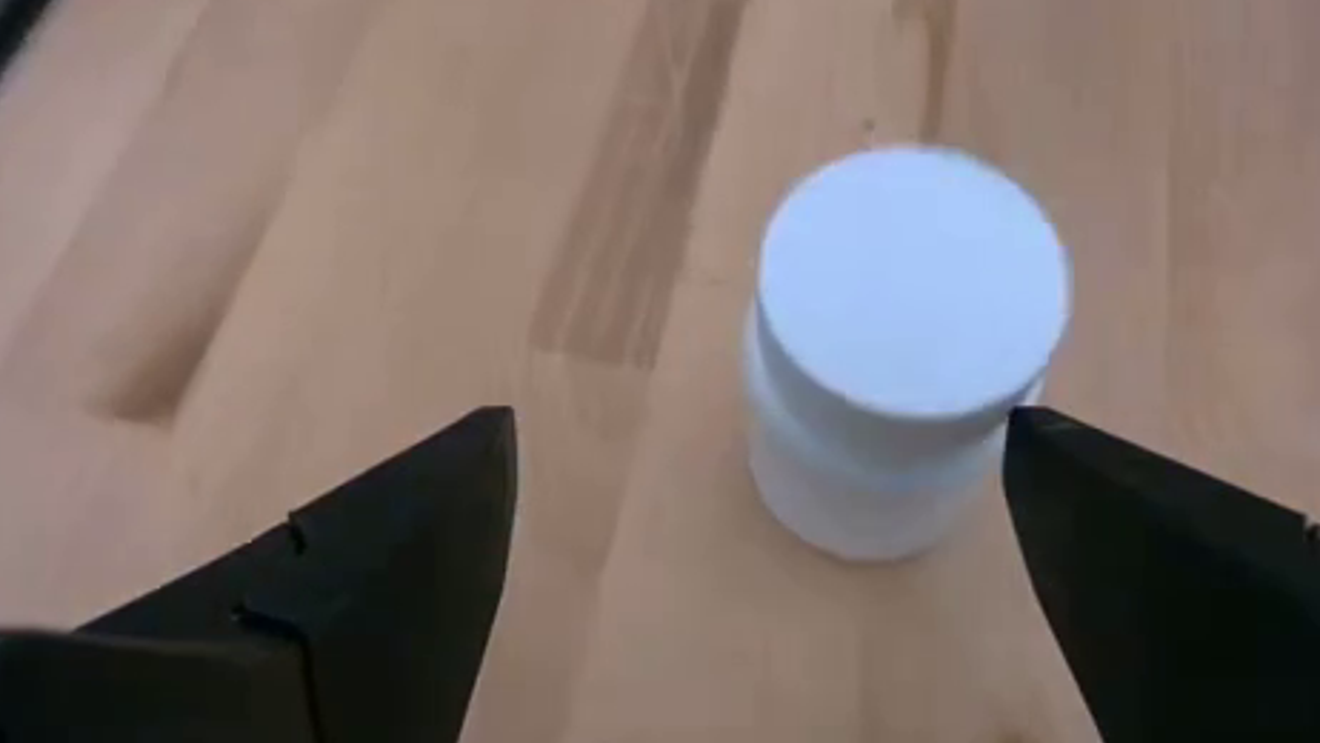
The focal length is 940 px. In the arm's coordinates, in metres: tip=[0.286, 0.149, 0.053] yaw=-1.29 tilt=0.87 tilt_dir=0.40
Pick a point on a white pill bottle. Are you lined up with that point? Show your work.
White pill bottle: pixel (907, 321)
Spot straight below the gripper: (779, 561)
Offset right in the image ≈ 0.018 m
Offset up in the image ≈ 0.011 m
Image right, in the arm's axes = (cos(yaw), sin(yaw)) = (cos(-1.29), sin(-1.29)) = (0.277, -0.961)
Image up, in the arm's axes = (-sin(yaw), cos(yaw)) = (0.961, 0.277)
Move = offset right × image right + offset up × image up = 0.018 × (0.277, -0.961) + 0.011 × (0.961, 0.277) = (0.016, -0.014) m
Goal = tip + move = (0.286, 0.149) + (0.016, -0.014) = (0.302, 0.135) m
Length of the move = √(0.016² + (-0.014)²) = 0.021 m
Lined up (within 0.02 m)? 0.021 ≥ 0.02, so no
